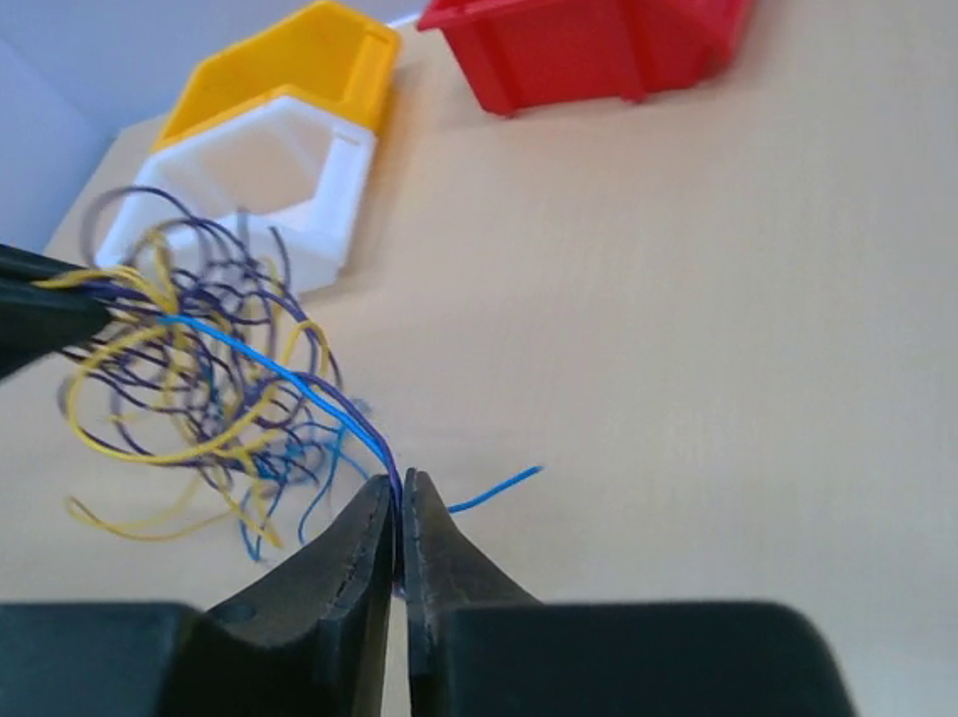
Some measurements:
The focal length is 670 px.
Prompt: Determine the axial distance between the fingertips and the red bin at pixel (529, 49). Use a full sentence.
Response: The approach depth from the fingertips to the red bin at pixel (529, 49) is about 33.5 centimetres.

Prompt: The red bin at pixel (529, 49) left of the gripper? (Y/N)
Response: N

